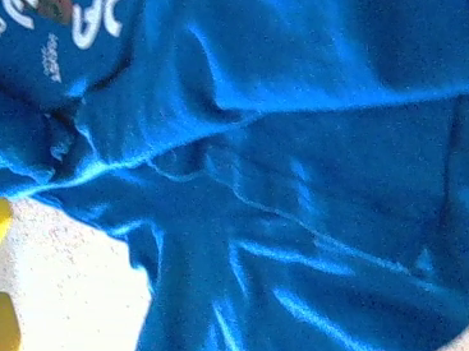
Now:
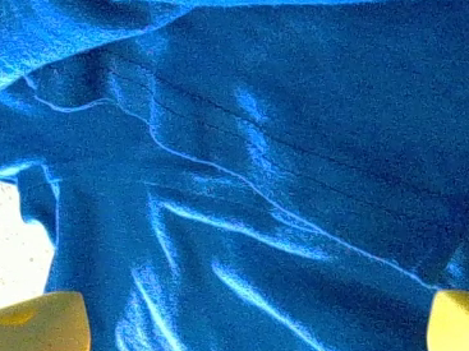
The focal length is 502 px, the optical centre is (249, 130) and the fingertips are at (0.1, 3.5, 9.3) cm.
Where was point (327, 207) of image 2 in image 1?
[347, 230]
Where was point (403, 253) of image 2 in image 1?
[394, 256]
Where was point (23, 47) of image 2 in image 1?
[163, 136]
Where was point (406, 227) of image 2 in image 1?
[395, 239]
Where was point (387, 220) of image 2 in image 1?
[384, 235]
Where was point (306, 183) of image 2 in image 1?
[334, 216]
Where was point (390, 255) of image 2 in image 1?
[387, 258]
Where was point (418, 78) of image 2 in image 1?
[395, 150]
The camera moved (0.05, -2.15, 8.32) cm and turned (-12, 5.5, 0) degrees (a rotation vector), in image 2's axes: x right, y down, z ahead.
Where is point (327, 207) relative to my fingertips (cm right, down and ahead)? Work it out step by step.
Match in image 1: (347, 230)
Lens distortion: small
Without the rotation = (347, 230) rotated by (12, -5.5, 0) degrees = (296, 123)
Parallax in y = 123 - 207 = -84 px
Pixels from centre = 123 - 130 = -7 px
Depth = (focal length * move down - pixels from centre * move ahead) / parallax = (502 * (-2.15) - (-7) * 8.32) / (-84) = (-1079.3 - (-58.24)) / (-84) = -1021.06 / (-84) = 12.2 cm
Right of the camera = (x - centre x) * depth / focal length = (327 - 249) * 12.2 / 502 = 1.9 cm
Down from the camera = (y - centre y) * depth / focal length = (207 - 130) * 12.2 / 502 = 1.9 cm
Offset = (right, down, depth) - fingertips = (1.9, 1.9, 12.2) - (0.1, 3.5, 9.3) = (1.8, -1.6, 2.9) cm
Is that point where the fingertips would close? no
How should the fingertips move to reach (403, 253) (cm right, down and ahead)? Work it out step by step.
Match in image 1: (394, 256)
Lens distortion: small
Without the rotation = (394, 256) rotated by (12, -5.5, 0) degrees = (339, 147)
Parallax in y = 147 - 253 = -106 px
Pixels from centre = 147 - 130 = 17 px
Depth = (focal length * move down - pixels from centre * move ahead) / parallax = (502 * (-2.15) - 17 * 8.32) / (-106) = (-1079.3 - 141.44) / (-106) = -1220.74 / (-106) = 11.5 cm
Right of the camera = (x - centre x) * depth / focal length = (403 - 249) * 11.5 / 502 = 3.5 cm
Down from the camera = (y - centre y) * depth / focal length = (253 - 130) * 11.5 / 502 = 2.8 cm
Offset = (right, down, depth) - fingertips = (3.5, 2.8, 11.5) - (0.1, 3.5, 9.3) = (3.4, -0.7, 2.2) cm
Is that point where the fingertips would close? no
